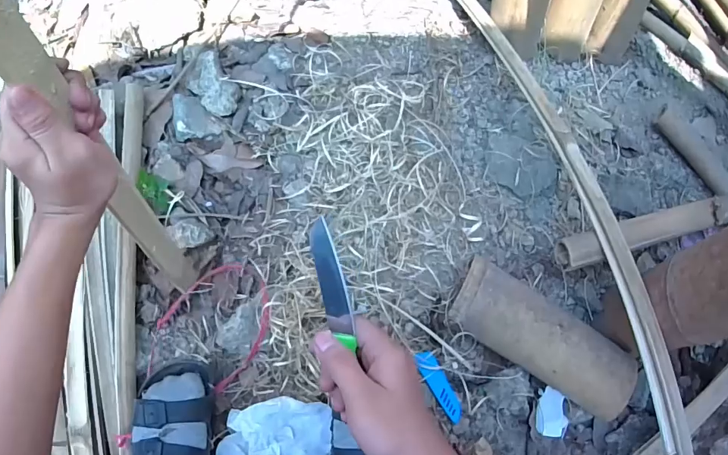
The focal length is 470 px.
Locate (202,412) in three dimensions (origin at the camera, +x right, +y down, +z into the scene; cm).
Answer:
(-18.5, 21.6, 49.1)

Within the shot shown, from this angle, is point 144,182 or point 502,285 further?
point 144,182

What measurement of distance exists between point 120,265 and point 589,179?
61.5cm

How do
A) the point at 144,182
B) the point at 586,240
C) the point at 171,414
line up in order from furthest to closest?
the point at 144,182
the point at 586,240
the point at 171,414

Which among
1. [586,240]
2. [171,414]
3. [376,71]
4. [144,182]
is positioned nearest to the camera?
[171,414]

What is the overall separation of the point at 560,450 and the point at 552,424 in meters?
0.048

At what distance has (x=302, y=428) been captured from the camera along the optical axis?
0.528 m

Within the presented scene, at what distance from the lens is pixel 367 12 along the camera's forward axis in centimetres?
78.0

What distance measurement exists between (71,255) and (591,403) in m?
0.570

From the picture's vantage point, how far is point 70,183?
248 millimetres

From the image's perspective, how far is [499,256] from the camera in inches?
24.19

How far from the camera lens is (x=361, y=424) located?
29.2cm

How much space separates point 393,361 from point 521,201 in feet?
1.320

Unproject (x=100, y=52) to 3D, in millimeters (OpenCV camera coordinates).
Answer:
(-456, -355, 734)

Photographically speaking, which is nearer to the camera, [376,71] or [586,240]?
[586,240]

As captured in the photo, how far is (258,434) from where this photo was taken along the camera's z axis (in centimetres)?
50.5

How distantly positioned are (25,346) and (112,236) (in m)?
0.377

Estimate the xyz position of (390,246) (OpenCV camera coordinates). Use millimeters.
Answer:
(36, 24, 625)

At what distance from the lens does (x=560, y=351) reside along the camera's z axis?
19.67 inches

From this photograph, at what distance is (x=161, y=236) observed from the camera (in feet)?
1.533

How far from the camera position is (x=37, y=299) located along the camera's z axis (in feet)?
0.763

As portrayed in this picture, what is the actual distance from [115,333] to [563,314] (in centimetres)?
56.7

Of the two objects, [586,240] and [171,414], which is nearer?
[171,414]
